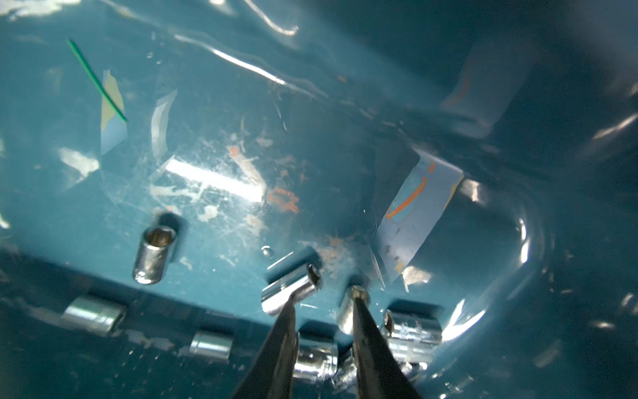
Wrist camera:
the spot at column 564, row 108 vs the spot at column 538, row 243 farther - The spot at column 538, row 243
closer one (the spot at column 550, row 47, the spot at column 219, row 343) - The spot at column 550, row 47
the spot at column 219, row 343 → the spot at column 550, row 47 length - 17 cm
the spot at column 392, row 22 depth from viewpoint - 7 cm
